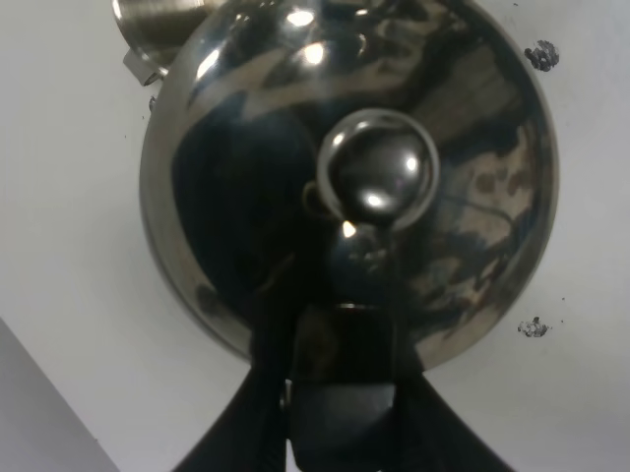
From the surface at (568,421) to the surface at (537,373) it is 2.3cm.
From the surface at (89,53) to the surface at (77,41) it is 0.7cm.
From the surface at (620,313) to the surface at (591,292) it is 1.1cm.
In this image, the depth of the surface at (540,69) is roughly 18.1cm.
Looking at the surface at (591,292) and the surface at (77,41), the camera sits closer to the surface at (591,292).
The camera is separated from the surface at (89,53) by 25.3cm.
